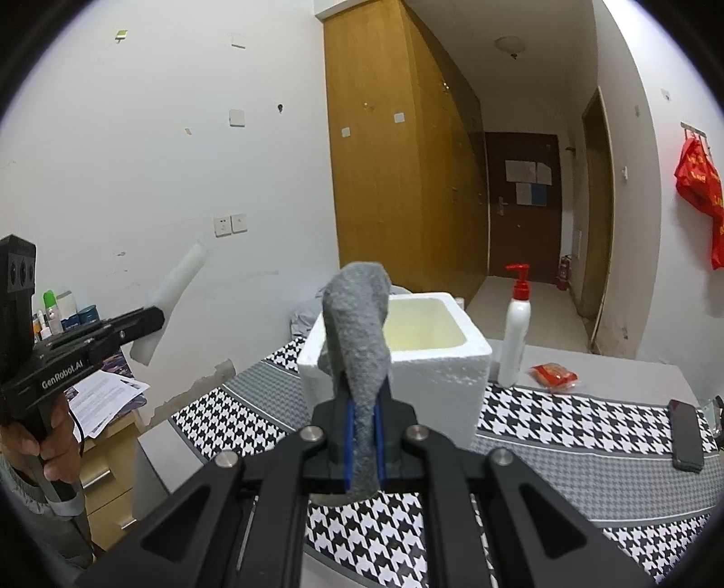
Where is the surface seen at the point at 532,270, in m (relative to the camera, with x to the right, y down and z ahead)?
(2.360, -0.516, 3.316)

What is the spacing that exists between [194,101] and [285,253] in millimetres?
942

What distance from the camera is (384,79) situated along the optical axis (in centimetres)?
119.8

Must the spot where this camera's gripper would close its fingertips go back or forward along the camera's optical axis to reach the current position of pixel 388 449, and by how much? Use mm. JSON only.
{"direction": "back", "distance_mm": 56}

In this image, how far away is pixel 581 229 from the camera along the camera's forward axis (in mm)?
2289

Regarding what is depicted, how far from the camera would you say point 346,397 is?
0.098 meters

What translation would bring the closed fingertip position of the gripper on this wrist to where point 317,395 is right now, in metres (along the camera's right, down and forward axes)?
(-0.042, 0.044, 0.113)

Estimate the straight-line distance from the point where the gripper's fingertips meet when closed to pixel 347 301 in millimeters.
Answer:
45

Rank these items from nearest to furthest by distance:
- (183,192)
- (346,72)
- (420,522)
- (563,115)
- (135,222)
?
(420,522) → (135,222) → (183,192) → (346,72) → (563,115)

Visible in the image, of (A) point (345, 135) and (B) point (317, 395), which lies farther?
(A) point (345, 135)

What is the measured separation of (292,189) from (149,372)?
45.67 inches

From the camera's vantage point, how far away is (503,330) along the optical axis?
85.44 inches

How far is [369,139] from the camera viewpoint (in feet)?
4.612

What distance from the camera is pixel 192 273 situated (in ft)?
0.597

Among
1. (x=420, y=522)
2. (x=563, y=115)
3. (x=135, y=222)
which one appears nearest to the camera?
(x=420, y=522)

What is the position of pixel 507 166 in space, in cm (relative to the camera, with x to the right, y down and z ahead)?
(196.3, -191.2, 301.5)

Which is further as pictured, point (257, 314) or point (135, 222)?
point (257, 314)

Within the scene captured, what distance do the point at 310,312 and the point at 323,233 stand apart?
1.712ft

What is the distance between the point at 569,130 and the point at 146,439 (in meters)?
4.305

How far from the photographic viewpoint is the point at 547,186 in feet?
9.184

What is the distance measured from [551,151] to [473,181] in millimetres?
1552

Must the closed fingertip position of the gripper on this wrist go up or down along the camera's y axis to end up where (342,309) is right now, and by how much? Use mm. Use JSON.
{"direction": "up", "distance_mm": 36}

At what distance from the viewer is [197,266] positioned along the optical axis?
0.183 metres

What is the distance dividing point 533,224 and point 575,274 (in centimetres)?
94.9

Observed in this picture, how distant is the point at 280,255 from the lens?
1.408m

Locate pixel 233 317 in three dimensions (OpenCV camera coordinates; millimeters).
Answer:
(-613, 45, 1222)
